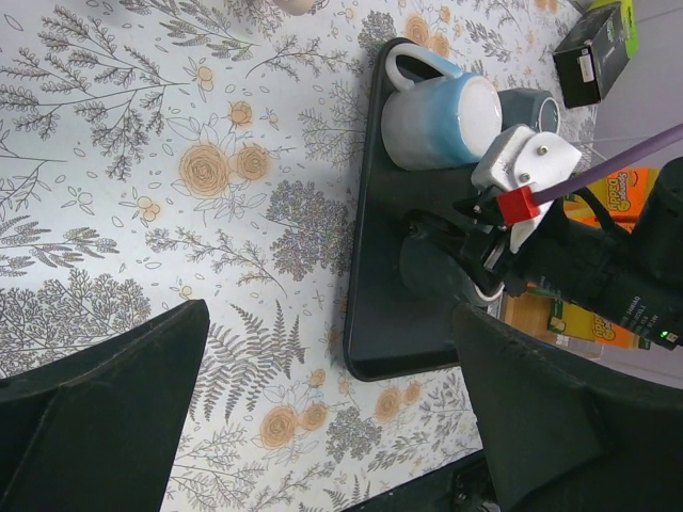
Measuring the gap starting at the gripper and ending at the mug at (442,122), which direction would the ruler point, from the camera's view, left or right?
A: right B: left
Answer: A
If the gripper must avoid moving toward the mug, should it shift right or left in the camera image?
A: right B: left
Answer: B
